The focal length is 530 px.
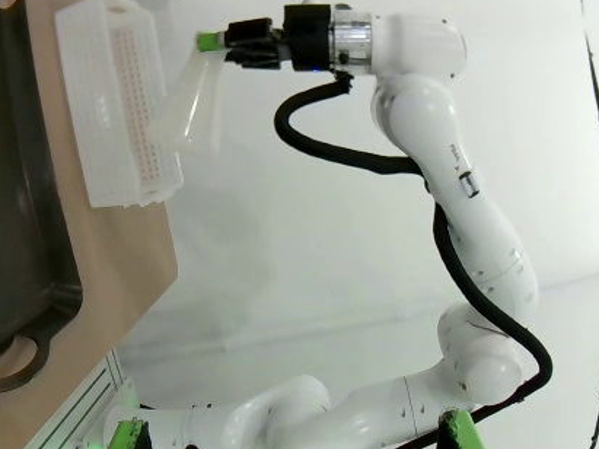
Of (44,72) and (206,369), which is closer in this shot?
(44,72)

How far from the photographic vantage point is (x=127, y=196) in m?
0.66

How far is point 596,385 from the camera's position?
157.5 centimetres

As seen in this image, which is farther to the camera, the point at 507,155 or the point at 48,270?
the point at 507,155

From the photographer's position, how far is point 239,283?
162.2 centimetres

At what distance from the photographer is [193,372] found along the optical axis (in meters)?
1.73

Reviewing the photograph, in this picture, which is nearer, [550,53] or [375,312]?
[550,53]

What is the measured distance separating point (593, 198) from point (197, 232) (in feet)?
3.98

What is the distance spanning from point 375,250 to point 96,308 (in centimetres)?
104.7

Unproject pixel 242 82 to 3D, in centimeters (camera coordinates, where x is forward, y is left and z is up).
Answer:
(144.7, 15.7, 40.1)

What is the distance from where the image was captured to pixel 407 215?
1.52 meters

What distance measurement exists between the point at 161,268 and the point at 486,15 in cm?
110.2

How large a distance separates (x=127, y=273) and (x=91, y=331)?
0.525 feet

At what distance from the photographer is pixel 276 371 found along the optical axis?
170.7cm

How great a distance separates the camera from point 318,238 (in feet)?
5.12

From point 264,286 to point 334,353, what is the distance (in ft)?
1.05

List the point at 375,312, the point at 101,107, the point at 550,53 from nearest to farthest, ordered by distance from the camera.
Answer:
the point at 101,107, the point at 550,53, the point at 375,312

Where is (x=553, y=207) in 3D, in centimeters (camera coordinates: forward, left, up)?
(145.0, -75.4, 6.0)

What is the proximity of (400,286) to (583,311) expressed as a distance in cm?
61.6

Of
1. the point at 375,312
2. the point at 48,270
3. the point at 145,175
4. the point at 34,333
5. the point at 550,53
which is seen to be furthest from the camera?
the point at 375,312

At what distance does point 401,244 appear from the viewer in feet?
5.07

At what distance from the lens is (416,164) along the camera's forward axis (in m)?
0.66

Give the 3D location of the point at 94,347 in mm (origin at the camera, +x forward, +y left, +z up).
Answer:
(599, 251, -148)
